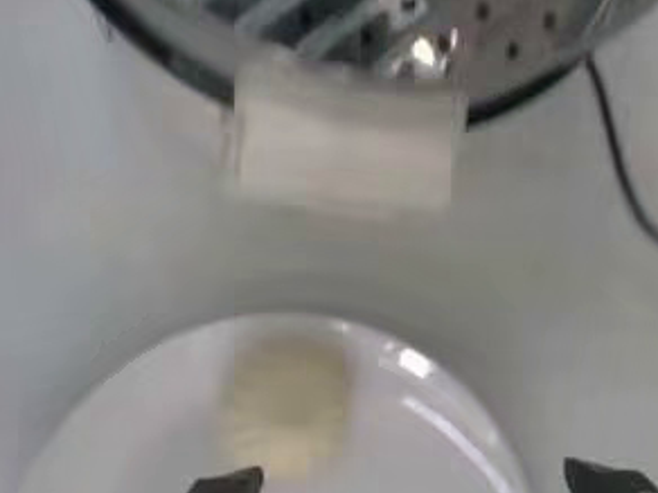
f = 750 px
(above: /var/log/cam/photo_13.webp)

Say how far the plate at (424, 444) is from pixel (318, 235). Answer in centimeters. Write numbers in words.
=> Fifteen centimetres.
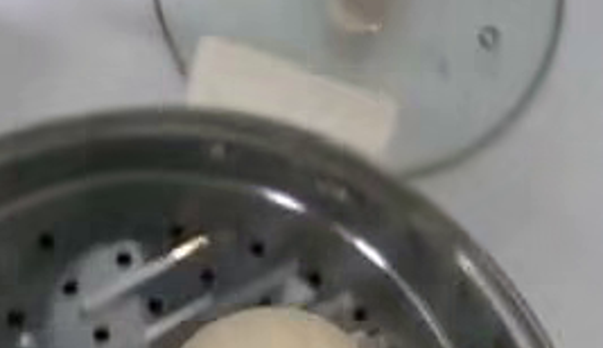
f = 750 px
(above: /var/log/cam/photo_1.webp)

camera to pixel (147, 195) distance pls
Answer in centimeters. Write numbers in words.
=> Twenty-seven centimetres.
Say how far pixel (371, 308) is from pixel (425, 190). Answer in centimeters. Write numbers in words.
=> Twenty-two centimetres.
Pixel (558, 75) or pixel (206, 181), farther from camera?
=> Pixel (558, 75).
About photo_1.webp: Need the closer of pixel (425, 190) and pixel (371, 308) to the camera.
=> Pixel (371, 308).
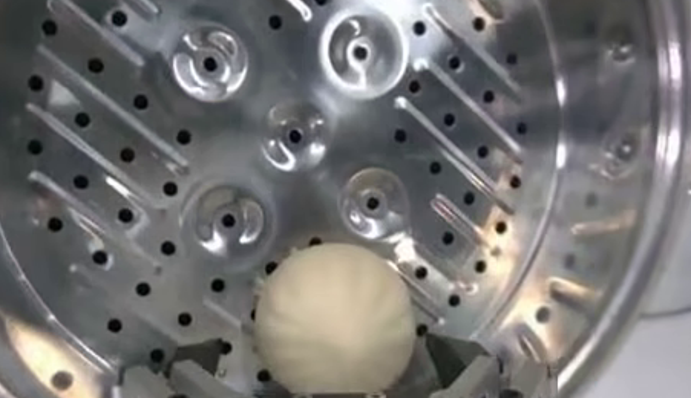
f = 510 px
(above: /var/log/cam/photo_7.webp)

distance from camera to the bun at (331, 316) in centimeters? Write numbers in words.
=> Twenty-one centimetres.
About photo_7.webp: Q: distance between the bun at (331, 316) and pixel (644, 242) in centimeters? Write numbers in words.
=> Thirteen centimetres.
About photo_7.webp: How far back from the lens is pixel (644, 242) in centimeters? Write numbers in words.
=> Twenty-two centimetres.
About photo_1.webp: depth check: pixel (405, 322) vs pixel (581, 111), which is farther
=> Pixel (581, 111).
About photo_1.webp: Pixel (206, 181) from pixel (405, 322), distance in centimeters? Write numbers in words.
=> Nine centimetres.
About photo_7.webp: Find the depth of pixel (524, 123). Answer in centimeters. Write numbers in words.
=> Twenty-seven centimetres.
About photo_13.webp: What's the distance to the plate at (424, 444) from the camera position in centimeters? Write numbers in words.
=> Forty-five centimetres.
